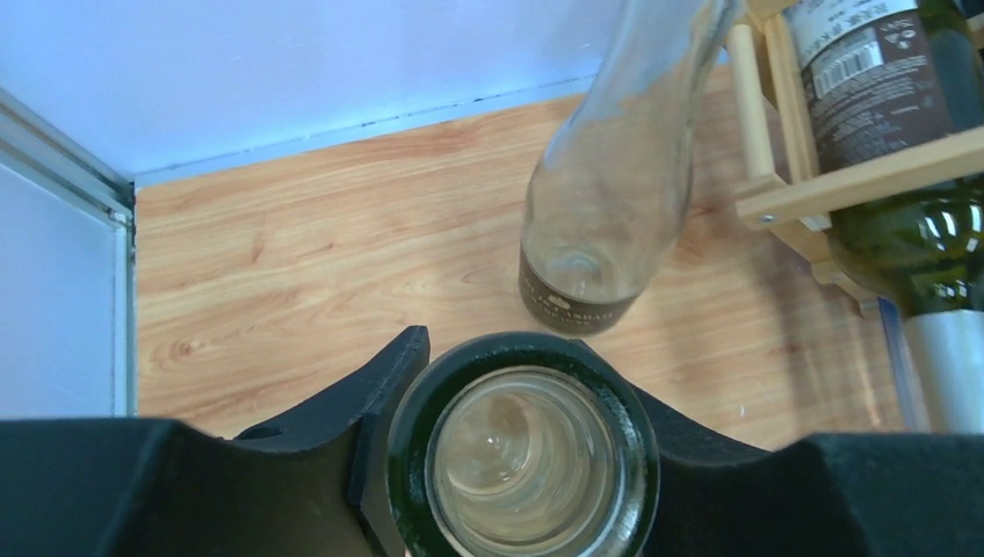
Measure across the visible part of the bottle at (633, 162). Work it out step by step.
Physical size ≈ 6.2 cm
Edges: (550, 142), (691, 177)
Size in the image = √((691 − 550)² + (177 − 142)²) = 145 px
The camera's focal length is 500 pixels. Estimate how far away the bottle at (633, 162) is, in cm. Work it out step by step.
Depth = focal length × physical size / size in the image = 500 × 6.2 / 145 = 21.4 cm
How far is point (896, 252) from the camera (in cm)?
22.0
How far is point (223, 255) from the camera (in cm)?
40.0
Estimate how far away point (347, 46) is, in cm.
37.6
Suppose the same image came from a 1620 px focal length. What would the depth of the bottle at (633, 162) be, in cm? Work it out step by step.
Depth = focal length × physical size / size in the image = 1620 × 6.2 / 145 = 69.3 cm
